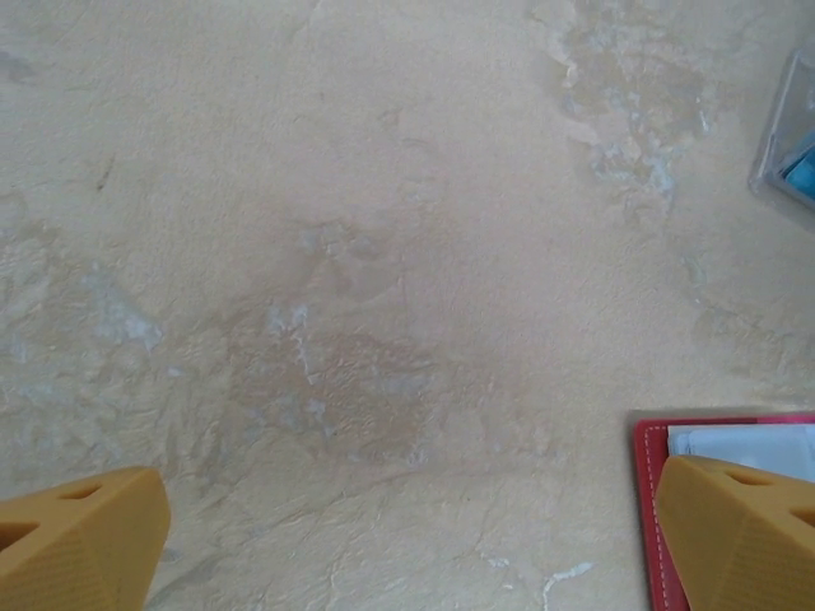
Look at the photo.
fingers to the holder near (729, 441) how far
(a) 8 cm (b) 15 cm
(b)
